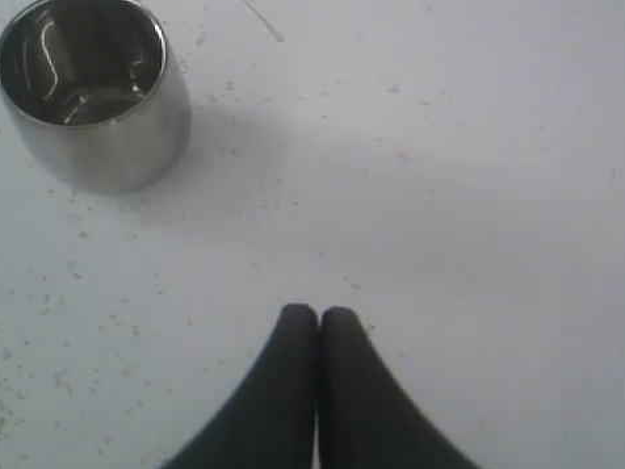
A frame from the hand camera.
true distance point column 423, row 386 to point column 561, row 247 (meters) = 0.104
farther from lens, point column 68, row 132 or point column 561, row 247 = point column 561, row 247
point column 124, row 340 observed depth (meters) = 0.307
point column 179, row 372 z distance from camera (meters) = 0.302
